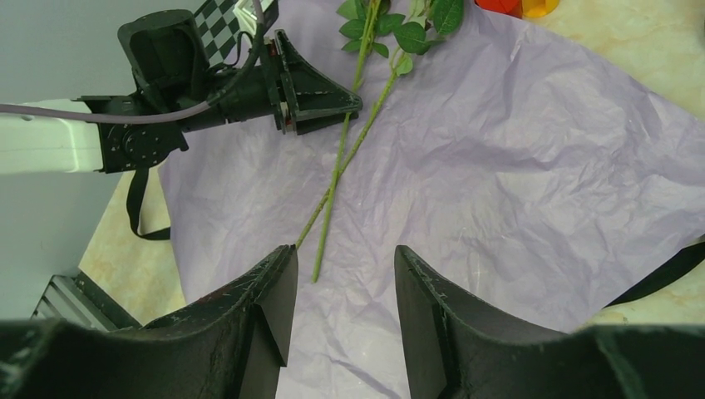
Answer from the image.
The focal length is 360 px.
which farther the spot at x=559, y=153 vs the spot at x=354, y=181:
the spot at x=354, y=181
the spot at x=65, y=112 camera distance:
31.3 centimetres
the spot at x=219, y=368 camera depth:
6.2 centimetres
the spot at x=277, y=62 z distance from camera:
39.1 centimetres
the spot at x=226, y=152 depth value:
53.1 centimetres
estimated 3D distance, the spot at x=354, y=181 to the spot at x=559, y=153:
21.1 centimetres
